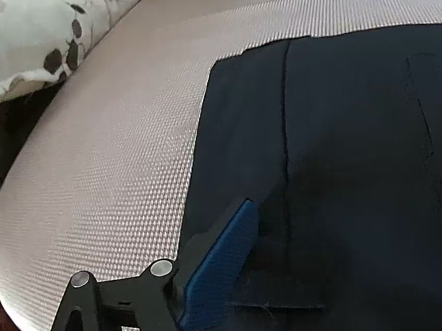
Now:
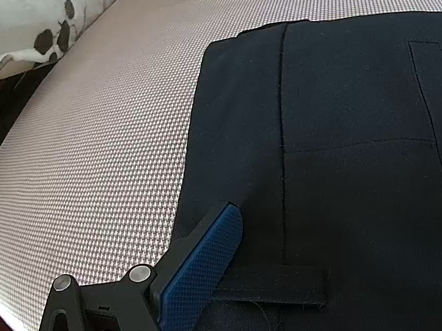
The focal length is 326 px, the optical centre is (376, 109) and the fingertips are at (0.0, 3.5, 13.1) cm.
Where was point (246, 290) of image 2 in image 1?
[256, 296]
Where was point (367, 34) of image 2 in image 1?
[367, 48]
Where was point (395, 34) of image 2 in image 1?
[394, 47]
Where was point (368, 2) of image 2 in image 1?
[368, 15]
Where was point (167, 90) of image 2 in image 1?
[175, 108]
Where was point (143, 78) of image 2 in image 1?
[151, 96]
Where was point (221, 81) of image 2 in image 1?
[226, 98]
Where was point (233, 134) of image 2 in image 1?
[238, 153]
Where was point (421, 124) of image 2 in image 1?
[418, 135]
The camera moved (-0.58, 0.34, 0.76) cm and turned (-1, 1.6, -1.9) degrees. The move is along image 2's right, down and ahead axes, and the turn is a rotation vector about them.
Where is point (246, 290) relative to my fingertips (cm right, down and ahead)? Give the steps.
In image 1: (256, 296)
Lens distortion: too large to triangulate
Depth by eye: about 9.3 cm
Right of the camera: about -4.4 cm
Down from the camera: about 6.2 cm
Offset = (right, down, depth) - fingertips = (-4.4, 6.2, 9.3) - (0.0, 3.5, 13.1) = (-4.4, 2.7, -3.8) cm
Is that point where the fingertips would close? maybe
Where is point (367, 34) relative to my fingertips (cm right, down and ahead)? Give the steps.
In image 1: (367, 48)
Lens distortion: small
Corrected for the turn = (367, 48) rotated by (1, -1.6, 1.9) degrees = (360, 42)
Disparity in y = 42 - 34 = 8 px, too small to triangulate
Depth by eye: about 17.8 cm
Right of the camera = (x - centre x) * depth / focal length = (367 - 376) * 17.8 / 326 = -0.5 cm
Down from the camera = (y - centre y) * depth / focal length = (34 - 109) * 17.8 / 326 = -4.1 cm
Offset = (right, down, depth) - fingertips = (-0.5, -4.1, 17.8) - (0.0, 3.5, 13.1) = (-0.5, -7.6, 4.7) cm
Is that point where the fingertips would close? no
